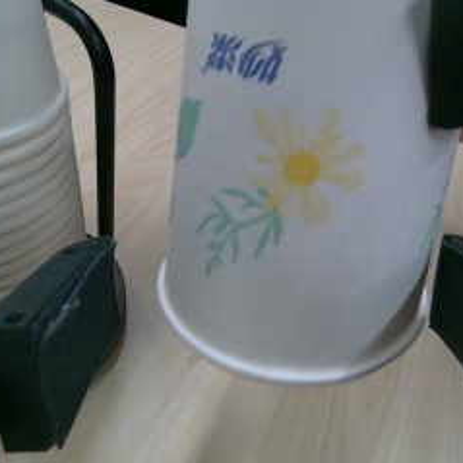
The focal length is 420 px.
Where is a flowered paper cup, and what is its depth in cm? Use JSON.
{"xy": [312, 169], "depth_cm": 7.0}
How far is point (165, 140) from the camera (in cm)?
32.3
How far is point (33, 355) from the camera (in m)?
0.062
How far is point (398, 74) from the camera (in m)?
0.064
